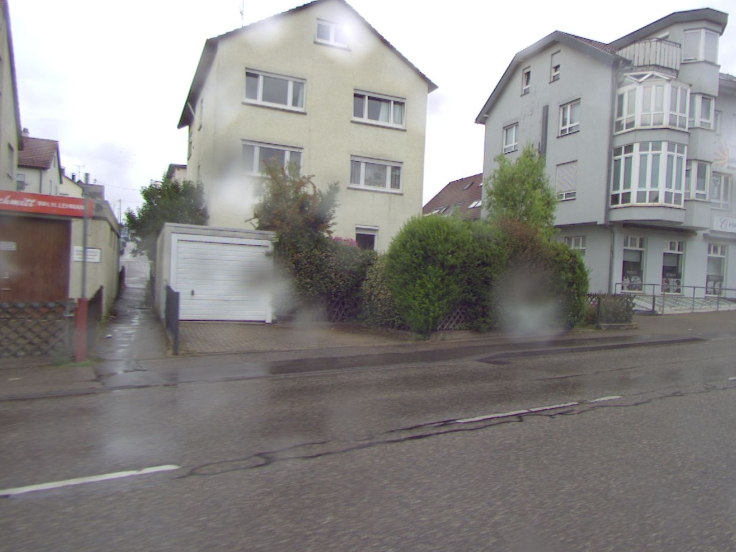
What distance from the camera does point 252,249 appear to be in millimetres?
14626

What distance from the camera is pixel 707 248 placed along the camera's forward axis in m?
26.6

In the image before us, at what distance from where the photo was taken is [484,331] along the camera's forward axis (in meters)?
13.4

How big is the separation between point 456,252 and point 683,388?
573cm

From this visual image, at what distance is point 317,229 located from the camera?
51.3 ft

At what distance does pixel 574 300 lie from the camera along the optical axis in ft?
49.2

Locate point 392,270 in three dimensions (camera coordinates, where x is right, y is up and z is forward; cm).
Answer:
(60, 14, 1360)

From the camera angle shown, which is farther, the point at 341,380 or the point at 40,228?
the point at 341,380

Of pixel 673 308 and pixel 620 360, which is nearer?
pixel 620 360

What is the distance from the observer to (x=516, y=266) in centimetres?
1356

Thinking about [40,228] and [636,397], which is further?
[40,228]

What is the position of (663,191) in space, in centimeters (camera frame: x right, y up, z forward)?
(1299, 360, 2447)

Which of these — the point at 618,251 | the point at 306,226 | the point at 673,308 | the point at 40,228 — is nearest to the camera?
the point at 40,228

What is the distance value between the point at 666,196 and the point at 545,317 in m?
11.7

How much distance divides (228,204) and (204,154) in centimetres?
238

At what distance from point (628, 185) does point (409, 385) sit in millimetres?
15233

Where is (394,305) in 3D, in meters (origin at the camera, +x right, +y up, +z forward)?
(0.67, -0.72, 13.79)

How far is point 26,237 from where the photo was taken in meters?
12.4

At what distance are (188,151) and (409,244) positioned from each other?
2127 cm

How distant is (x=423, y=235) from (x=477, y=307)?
2.23 meters

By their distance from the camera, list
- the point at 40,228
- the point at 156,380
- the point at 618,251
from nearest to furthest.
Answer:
the point at 40,228
the point at 156,380
the point at 618,251

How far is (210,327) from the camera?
12.5m

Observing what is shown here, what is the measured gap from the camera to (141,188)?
810 inches
